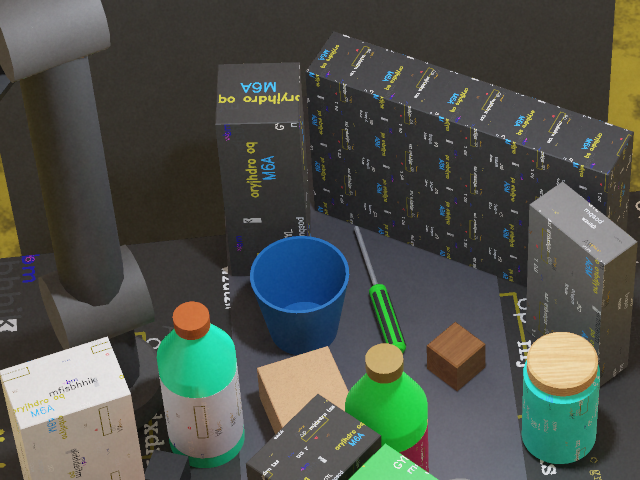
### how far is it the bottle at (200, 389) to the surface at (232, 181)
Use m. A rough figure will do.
0.2 m

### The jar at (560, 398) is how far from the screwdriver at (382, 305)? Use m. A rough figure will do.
0.2 m

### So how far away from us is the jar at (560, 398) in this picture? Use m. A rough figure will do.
2.1 m

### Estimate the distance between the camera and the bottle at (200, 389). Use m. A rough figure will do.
2.1 m

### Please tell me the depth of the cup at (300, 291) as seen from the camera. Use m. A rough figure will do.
2.3 m

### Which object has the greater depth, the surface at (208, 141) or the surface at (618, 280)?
The surface at (208, 141)

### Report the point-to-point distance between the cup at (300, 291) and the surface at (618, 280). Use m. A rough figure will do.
0.3 m

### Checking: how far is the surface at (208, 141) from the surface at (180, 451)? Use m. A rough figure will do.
0.6 m

